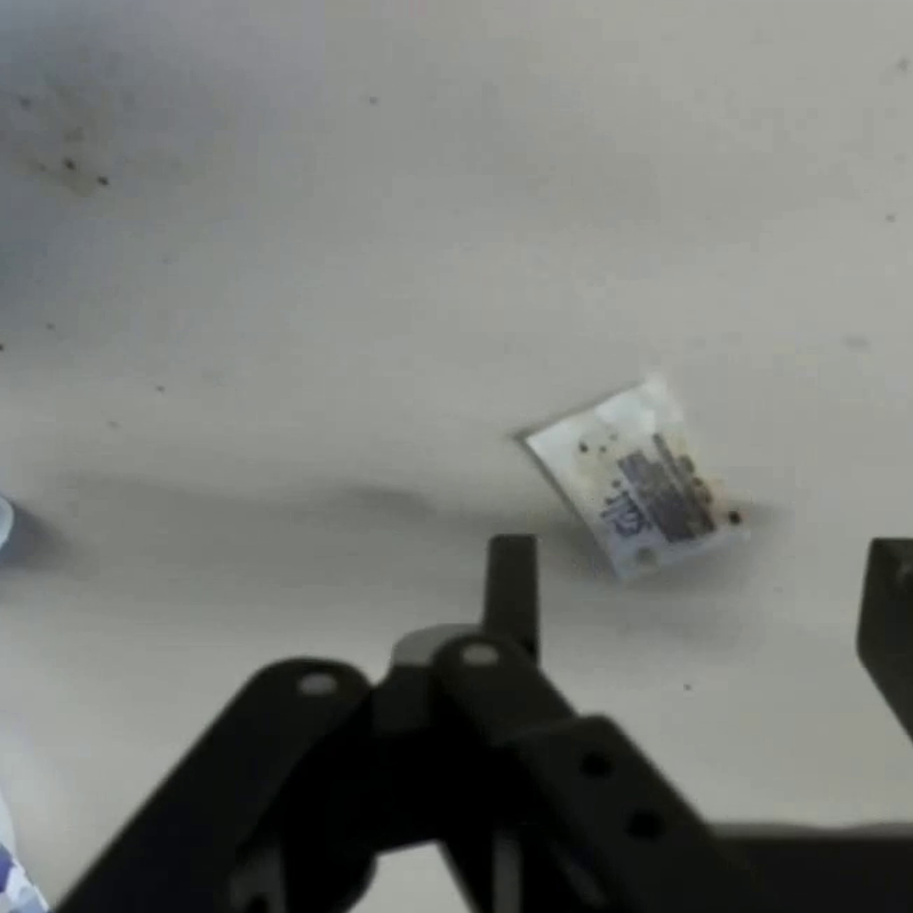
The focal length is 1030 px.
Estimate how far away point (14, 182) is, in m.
0.168
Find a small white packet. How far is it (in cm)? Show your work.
Location: (612, 452)
Edges: (582, 516), (692, 452)
Apparent span = √((692 - 582)² + (516 - 452)²) = 127 px
True span ≈ 2.4 cm
Distance = focal length · true span / apparent span = 1030 · 2.4 / 127 = 19.5 cm
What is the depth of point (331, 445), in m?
0.192
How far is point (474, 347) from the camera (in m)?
0.176
